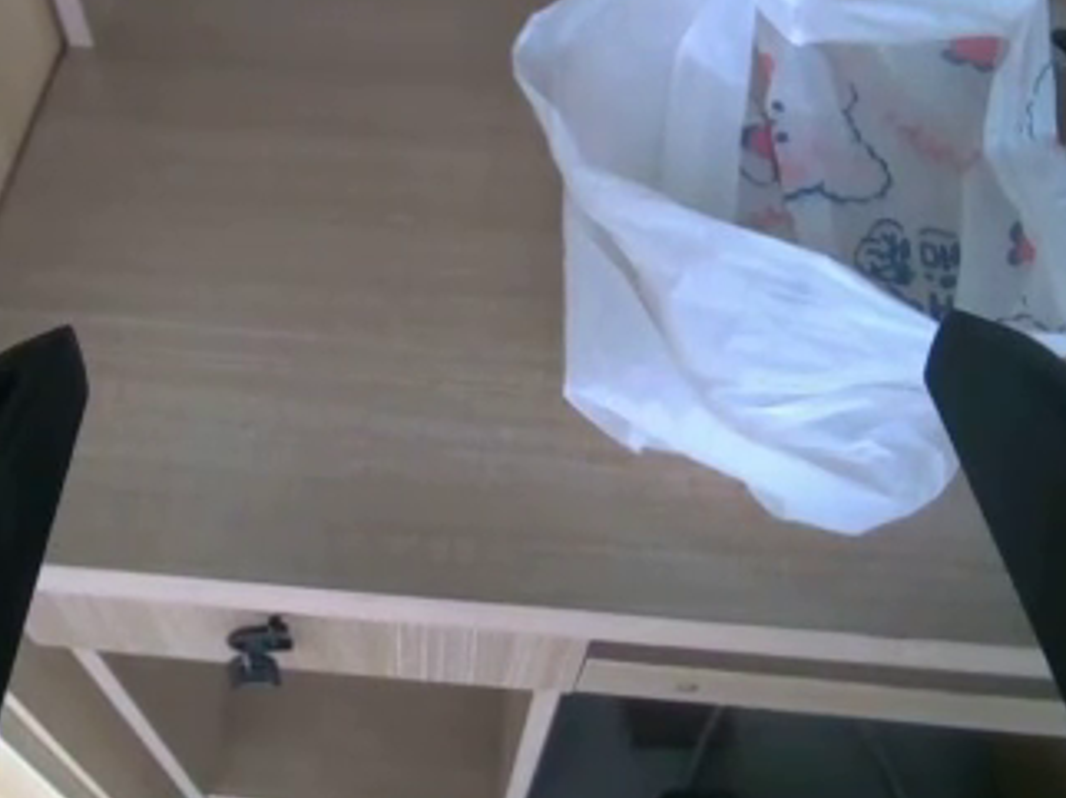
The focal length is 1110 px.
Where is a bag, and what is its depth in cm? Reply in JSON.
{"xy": [786, 74], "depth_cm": 59.1}
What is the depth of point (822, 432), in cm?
42.0
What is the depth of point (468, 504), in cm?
46.6
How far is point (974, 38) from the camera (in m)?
0.552
